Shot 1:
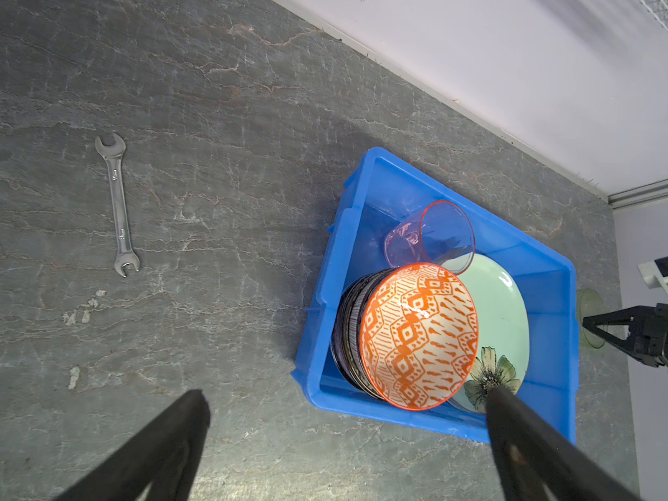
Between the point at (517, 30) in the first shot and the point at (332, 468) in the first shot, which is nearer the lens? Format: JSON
{"result": "point at (332, 468) in the first shot"}
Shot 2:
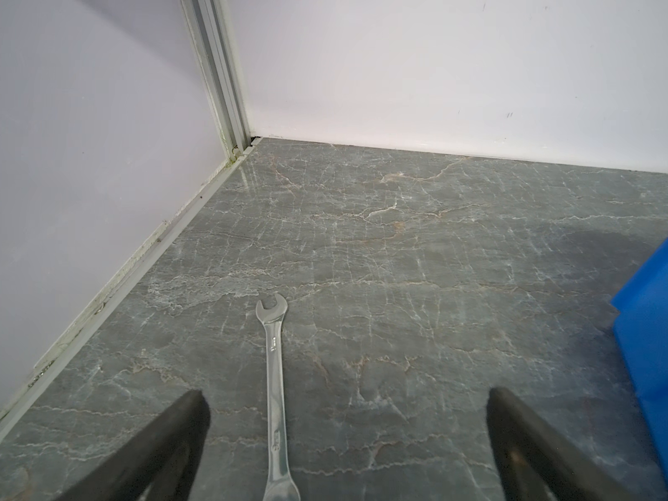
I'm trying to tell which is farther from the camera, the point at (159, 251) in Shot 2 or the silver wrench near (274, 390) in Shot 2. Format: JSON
{"result": "point at (159, 251) in Shot 2"}
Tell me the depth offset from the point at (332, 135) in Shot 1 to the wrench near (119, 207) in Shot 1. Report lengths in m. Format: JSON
{"result_m": -0.112}
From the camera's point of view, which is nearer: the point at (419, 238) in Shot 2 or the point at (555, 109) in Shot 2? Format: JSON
{"result": "point at (419, 238) in Shot 2"}
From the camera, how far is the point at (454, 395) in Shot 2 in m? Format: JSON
{"result_m": 0.180}
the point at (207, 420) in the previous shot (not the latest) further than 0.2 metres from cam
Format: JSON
{"result": false}
